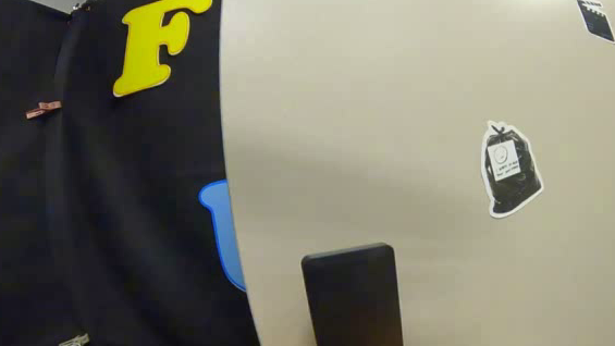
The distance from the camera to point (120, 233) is 0.735 meters.
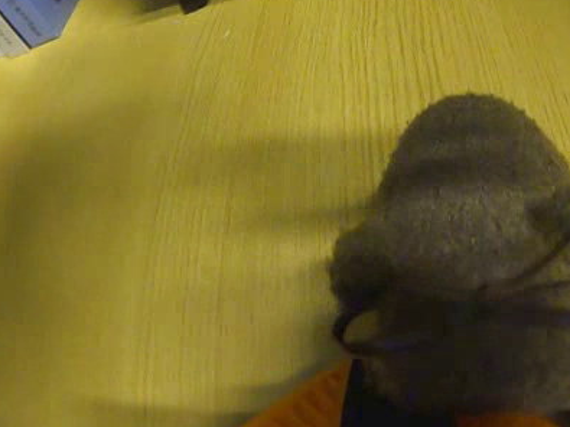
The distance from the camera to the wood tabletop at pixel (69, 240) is 0.255 meters.
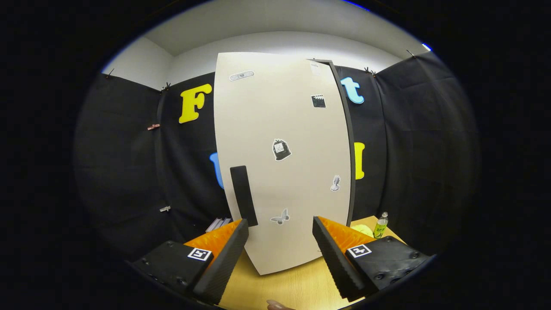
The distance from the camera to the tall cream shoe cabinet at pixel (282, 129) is 0.302 meters.
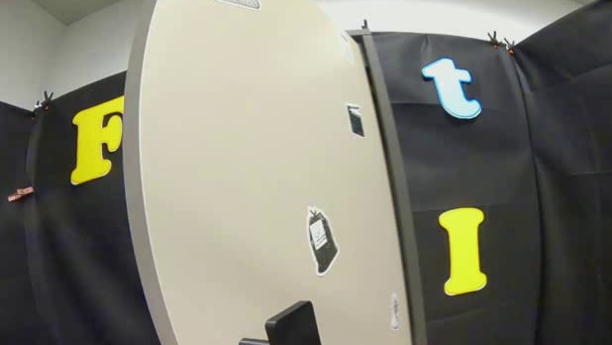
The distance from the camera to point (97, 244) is 0.775 meters.
